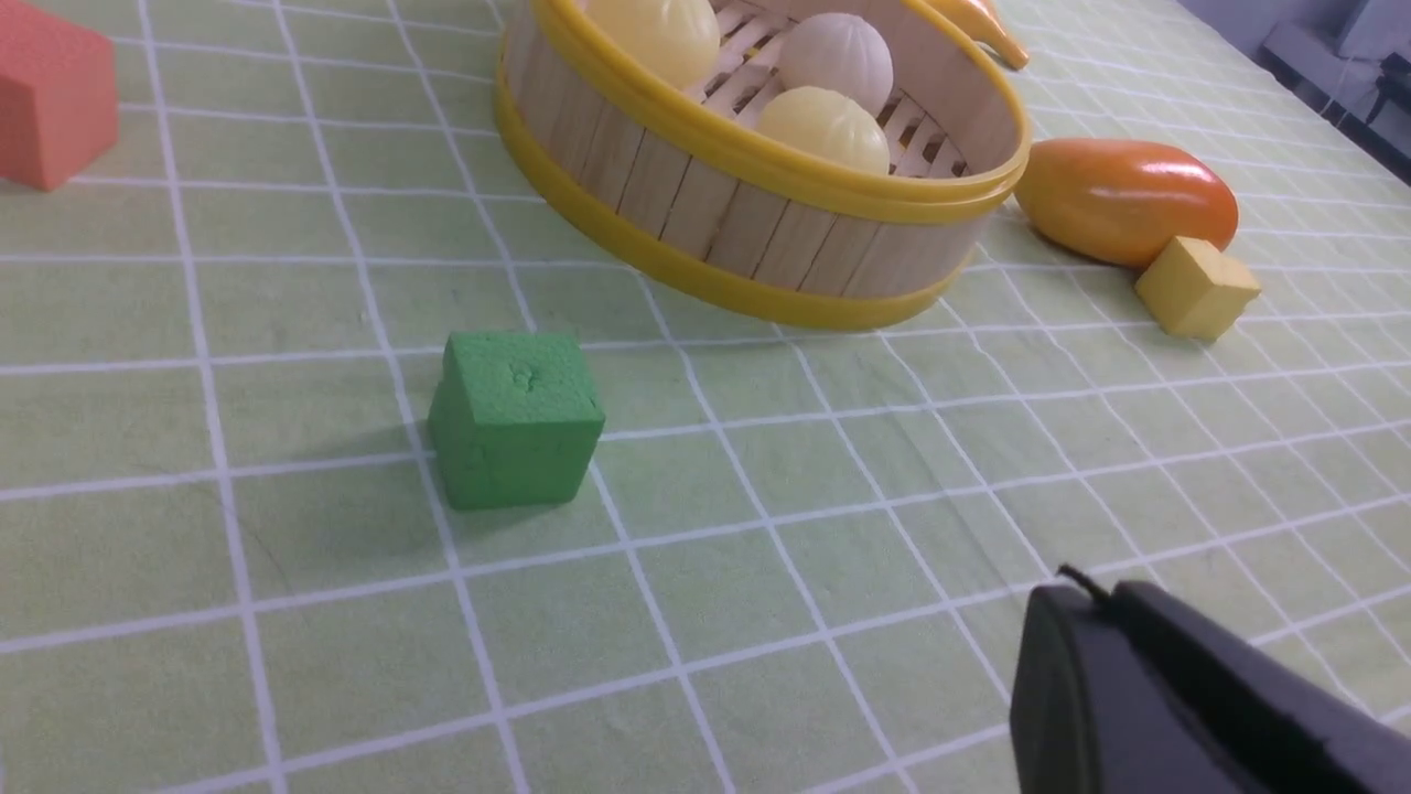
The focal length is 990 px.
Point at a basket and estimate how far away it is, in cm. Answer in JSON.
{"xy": [810, 244], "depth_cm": 35.0}
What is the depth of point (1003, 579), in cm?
32.3
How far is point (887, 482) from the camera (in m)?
0.335
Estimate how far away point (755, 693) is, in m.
0.259
